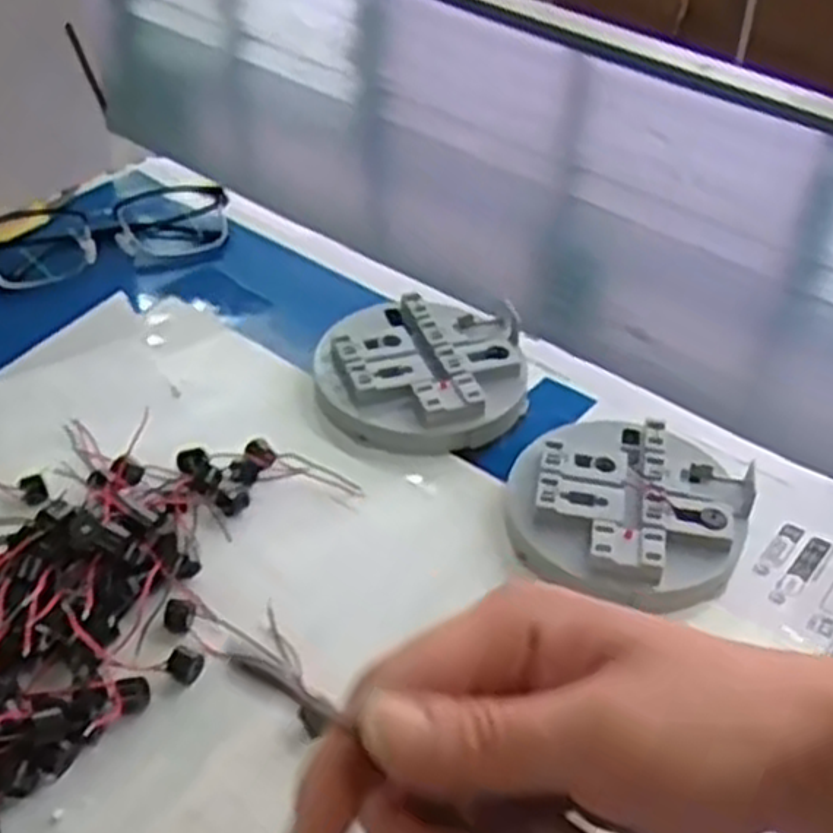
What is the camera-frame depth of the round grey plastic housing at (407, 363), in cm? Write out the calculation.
Edge pixels: (311, 373), (527, 373)
Real size parallel to the image plane ≈ 10.5 cm
Size in the image = 527 - 311 = 216 px
Focal length ≈ 1050 px
Distance from the camera = focal length · real size / size in the image = 1050 · 10.5 / 216 = 51.0 cm
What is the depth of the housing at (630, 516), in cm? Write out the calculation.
Edge pixels: (504, 506), (753, 506)
Real size parallel to the image plane ≈ 10.8 cm
Size in the image = 753 - 504 = 249 px
Distance from the camera = focal length · real size / size in the image = 1050 · 10.8 / 249 = 45.5 cm
